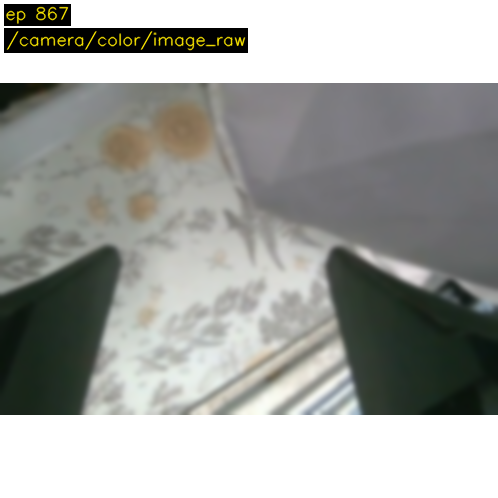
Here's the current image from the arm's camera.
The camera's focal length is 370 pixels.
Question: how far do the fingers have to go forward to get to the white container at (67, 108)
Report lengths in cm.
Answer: 10 cm

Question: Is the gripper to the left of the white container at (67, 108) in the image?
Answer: Nope

